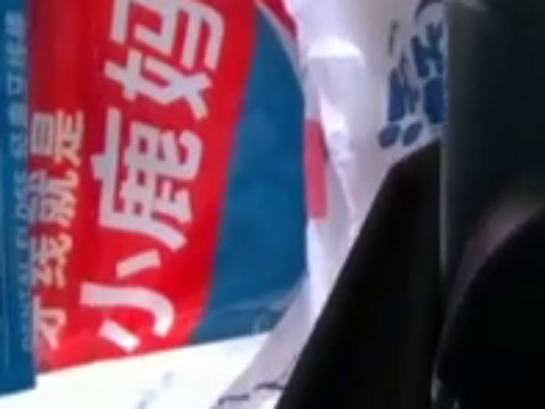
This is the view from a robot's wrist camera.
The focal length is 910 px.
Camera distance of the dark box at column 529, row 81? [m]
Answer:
Roughly 0.087 m.
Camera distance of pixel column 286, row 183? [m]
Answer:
Roughly 0.282 m.
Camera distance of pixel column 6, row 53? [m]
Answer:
Roughly 0.241 m.
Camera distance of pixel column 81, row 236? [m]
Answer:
Roughly 0.261 m.
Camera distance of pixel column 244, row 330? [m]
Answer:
Roughly 0.290 m.
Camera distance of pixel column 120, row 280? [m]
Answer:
Roughly 0.271 m.
